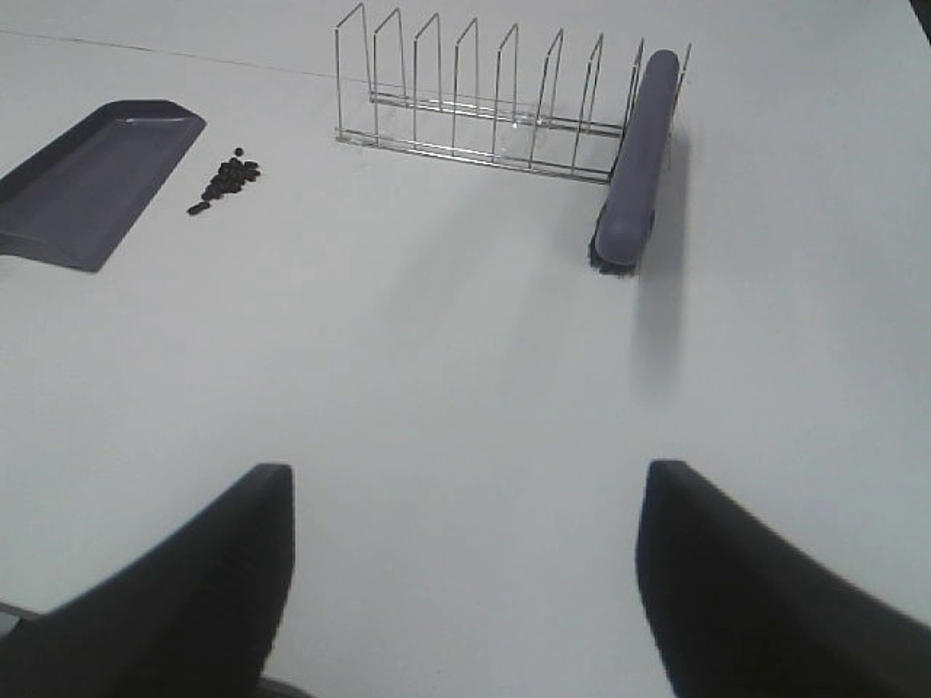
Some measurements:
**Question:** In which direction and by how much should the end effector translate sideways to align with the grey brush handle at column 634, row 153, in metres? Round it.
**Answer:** 0.12 m to the right or so.

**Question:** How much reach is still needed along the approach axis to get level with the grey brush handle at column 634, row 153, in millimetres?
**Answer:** 405 mm ahead.

